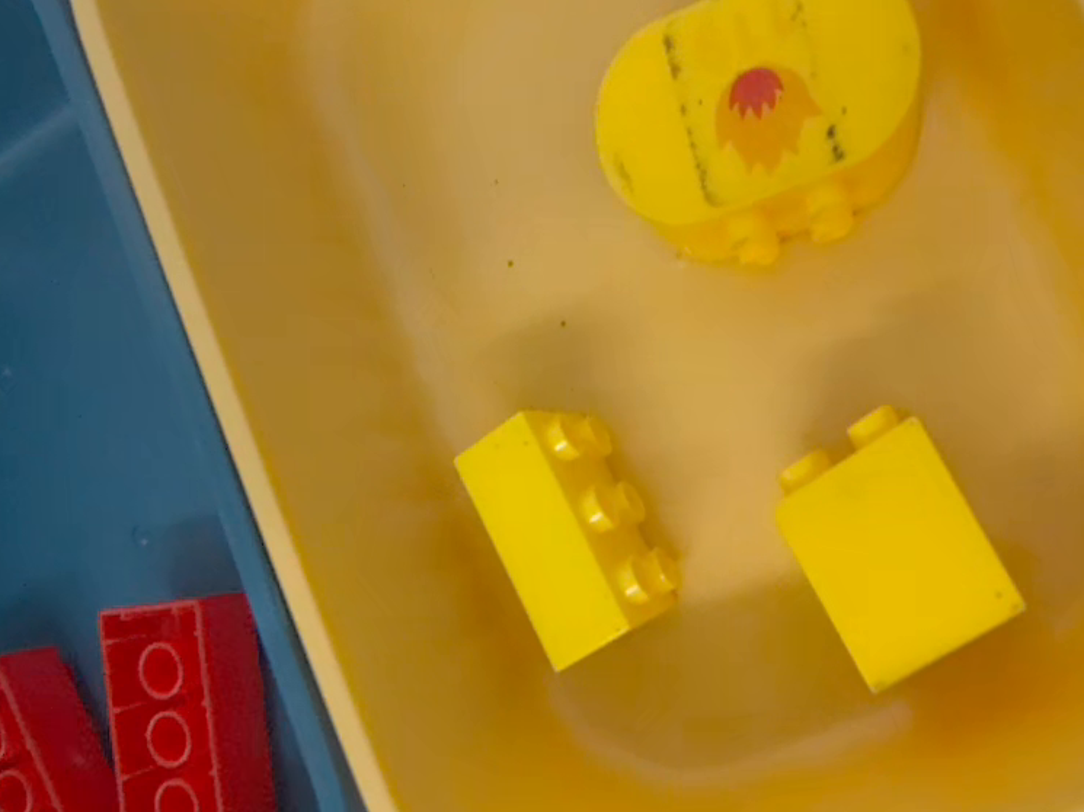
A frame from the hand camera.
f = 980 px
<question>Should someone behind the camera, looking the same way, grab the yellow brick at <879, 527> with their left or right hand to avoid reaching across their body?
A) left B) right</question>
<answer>B</answer>
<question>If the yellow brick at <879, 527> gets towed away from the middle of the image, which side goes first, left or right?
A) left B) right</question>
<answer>B</answer>
